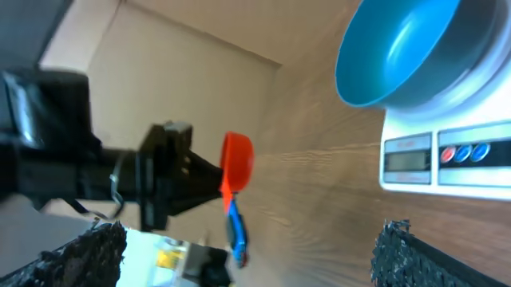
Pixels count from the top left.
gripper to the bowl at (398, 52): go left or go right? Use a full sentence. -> Aligning the TCP with the bowl at (398, 52) requires a shift to the right.
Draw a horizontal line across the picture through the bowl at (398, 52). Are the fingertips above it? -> No.
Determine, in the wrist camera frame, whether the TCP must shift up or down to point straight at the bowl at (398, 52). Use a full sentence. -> To aim directly at the bowl at (398, 52), the end effector must shift, in its own camera frame, up.
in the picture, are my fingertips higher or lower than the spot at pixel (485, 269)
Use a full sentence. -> The fingertips are higher in the picture.
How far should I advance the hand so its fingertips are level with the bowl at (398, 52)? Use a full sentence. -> Along the tool axis, the bowl at (398, 52) sits beyond the tool tip by 272 millimetres.
